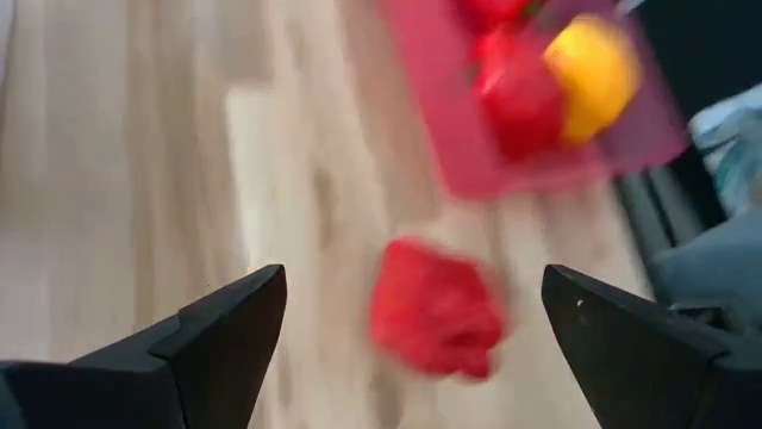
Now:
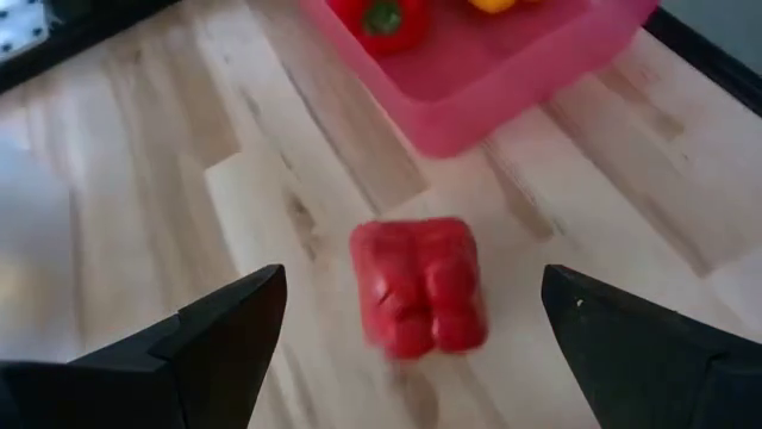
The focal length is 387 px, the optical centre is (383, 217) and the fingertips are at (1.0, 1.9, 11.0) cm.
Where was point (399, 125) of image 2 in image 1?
[440, 155]
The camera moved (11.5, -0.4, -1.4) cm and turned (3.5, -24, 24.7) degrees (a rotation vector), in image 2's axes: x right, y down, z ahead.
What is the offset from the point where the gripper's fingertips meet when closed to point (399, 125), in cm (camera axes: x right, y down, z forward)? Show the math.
Same point in image 1: (440, 155)
Lens distortion: small
Without the rotation = (440, 155) rotated by (-3.5, 24, -24.7) degrees = (588, 113)
Shift in x = 588 - 399 = 189 px
Pixels from centre = 588 - 383 = 205 px
Depth = (focal length · move right - pixels from centre · move ahead) / shift = (387 · 11.5 - 205 · (-1.4)) / 189 = (4450.5 - (-287)) / 189 = 4737.5 / 189 = 25.1 cm
Right of the camera = (x - centre x) · depth / focal length = (399 - 383) · 25.1 / 387 = 1.0 cm
Down from the camera = (y - centre y) · depth / focal length = (125 - 217) · 25.1 / 387 = -6.0 cm
From the fingertips = (right, down, depth) - fingertips = (1.0, -6.0, 25.1) - (1.0, 1.9, 11.0) = (0.0, -7.9, 14.1) cm
Would closing now pinch that exact spot? no
